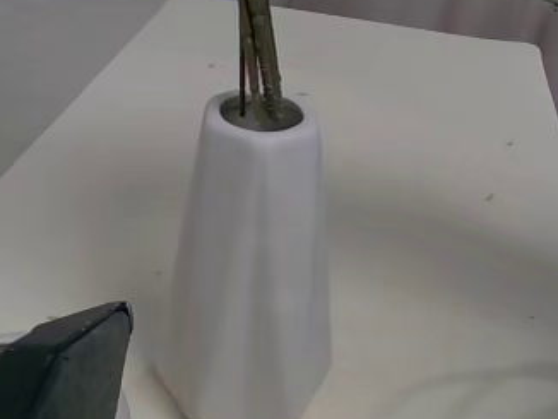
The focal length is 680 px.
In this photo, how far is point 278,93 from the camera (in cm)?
24.4

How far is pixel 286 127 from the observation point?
9.58 inches

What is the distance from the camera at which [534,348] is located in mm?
327

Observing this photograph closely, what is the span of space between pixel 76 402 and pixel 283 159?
0.557 ft

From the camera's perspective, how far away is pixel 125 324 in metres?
0.102

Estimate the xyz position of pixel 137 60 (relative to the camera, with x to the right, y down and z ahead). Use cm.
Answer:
(-11.6, -12.2, 57.2)

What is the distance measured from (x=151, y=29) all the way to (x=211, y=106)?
1.368ft

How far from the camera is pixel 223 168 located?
23.6cm

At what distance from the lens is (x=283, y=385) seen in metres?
0.264

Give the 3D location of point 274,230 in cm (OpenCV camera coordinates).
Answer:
(-0.2, 0.8, 24.6)

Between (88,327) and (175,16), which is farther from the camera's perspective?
(175,16)

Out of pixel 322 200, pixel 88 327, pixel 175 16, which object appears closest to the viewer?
pixel 88 327

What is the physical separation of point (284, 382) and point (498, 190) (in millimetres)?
244

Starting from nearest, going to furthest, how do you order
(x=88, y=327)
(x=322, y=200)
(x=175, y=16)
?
(x=88, y=327) → (x=322, y=200) → (x=175, y=16)

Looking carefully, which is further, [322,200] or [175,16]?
[175,16]

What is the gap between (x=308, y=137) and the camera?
0.245 m

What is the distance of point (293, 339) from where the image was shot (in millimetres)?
262

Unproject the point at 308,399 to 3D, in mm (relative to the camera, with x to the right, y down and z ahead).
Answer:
(13, 81, 282)

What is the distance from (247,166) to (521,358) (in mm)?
177

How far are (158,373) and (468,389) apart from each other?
14.1 cm

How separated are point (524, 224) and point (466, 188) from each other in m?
0.047

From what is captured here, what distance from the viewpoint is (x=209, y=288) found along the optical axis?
0.808 ft
